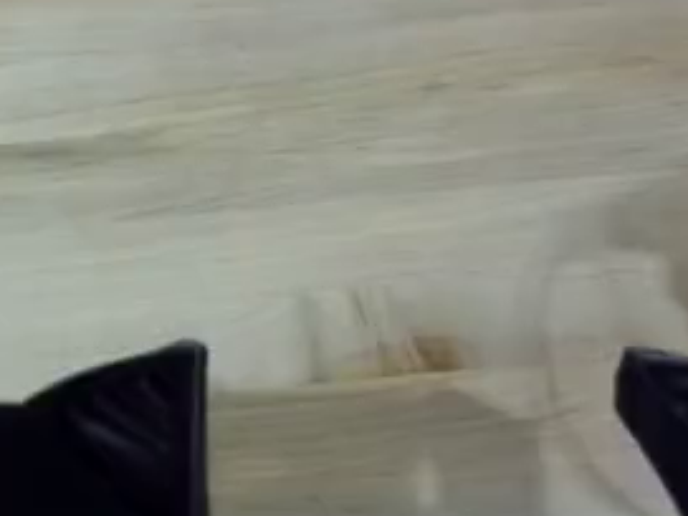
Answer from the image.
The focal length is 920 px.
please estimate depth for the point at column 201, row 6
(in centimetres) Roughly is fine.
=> 50 cm.
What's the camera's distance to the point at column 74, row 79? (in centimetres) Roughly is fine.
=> 48 cm.
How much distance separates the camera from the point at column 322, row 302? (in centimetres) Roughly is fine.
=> 47 cm.
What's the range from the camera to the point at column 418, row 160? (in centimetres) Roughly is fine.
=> 49 cm.
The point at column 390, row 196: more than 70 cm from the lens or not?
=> No.
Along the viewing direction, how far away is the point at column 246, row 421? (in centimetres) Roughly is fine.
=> 45 cm.
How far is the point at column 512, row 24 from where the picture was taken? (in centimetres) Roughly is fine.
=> 51 cm.
